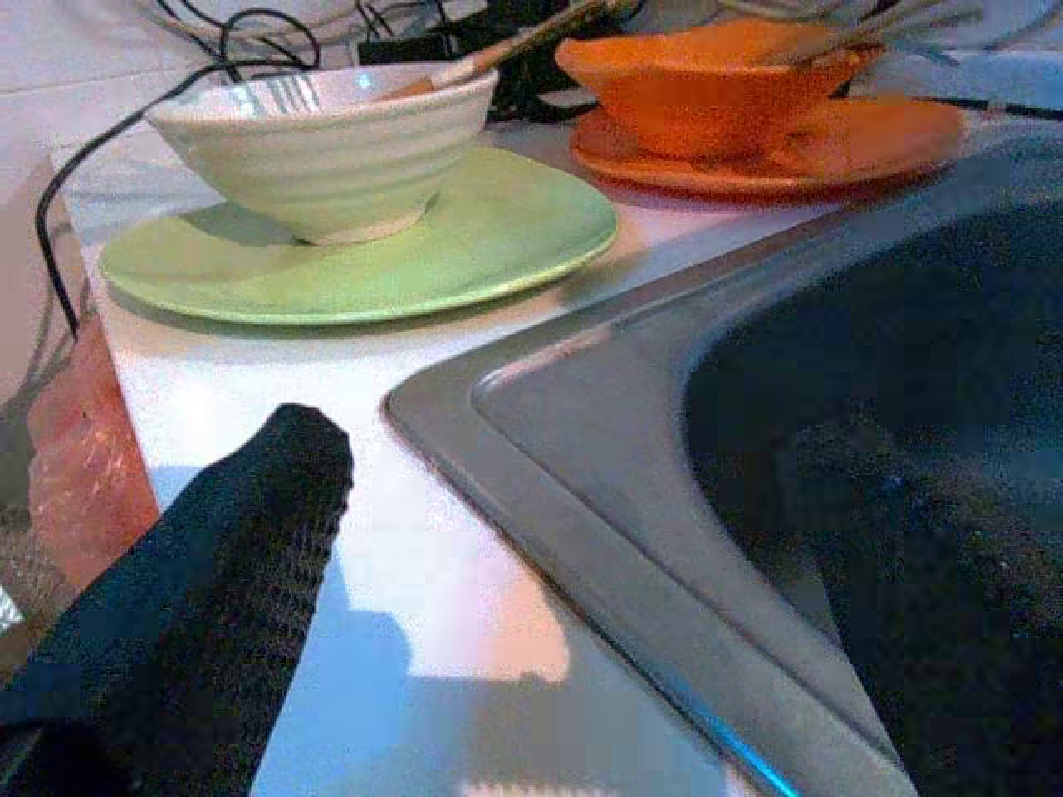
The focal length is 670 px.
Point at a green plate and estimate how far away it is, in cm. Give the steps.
Position in the image: (510, 223)
Opposite edges: (137, 298), (605, 198)
Apparent size = sqrt((605 - 137)^2 + (298 - 198)^2) = 479 px
Real size ≈ 21.1 cm
Depth = focal length * real size / apparent size = 670 * 21.1 / 479 = 29.5 cm
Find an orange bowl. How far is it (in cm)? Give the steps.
Position in the image: (721, 112)
Opposite edges: (601, 104), (856, 74)
Apparent size = sqrt((856 - 601)^2 + (104 - 74)^2) = 257 px
Real size ≈ 13.4 cm
Depth = focal length * real size / apparent size = 670 * 13.4 / 257 = 34.9 cm
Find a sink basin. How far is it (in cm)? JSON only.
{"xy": [615, 432], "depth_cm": 18.9}
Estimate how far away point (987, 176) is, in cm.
34.4
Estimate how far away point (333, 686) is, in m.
0.130
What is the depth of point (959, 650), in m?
0.066
